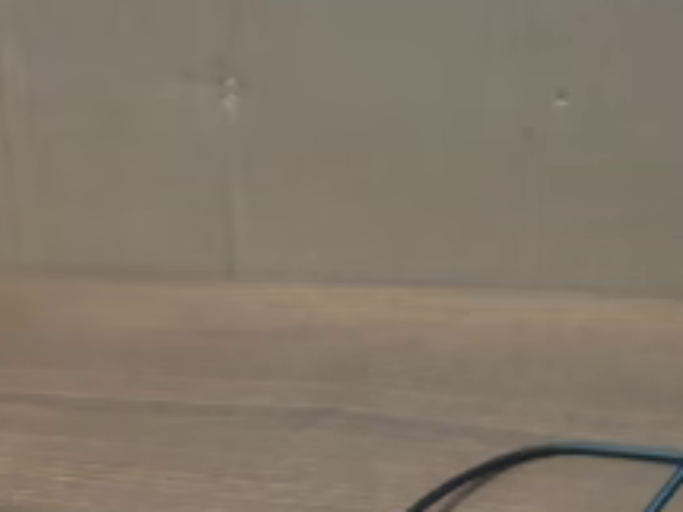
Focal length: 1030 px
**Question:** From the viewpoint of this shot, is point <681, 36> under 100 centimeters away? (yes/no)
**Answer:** yes

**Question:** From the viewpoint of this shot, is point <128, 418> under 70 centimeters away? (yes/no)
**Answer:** yes

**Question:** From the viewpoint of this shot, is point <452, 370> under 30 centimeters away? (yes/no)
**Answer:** no

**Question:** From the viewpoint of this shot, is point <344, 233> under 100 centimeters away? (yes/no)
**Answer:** yes

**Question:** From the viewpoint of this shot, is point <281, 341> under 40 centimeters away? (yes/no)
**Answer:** no

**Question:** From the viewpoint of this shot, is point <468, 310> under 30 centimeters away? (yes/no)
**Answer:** no

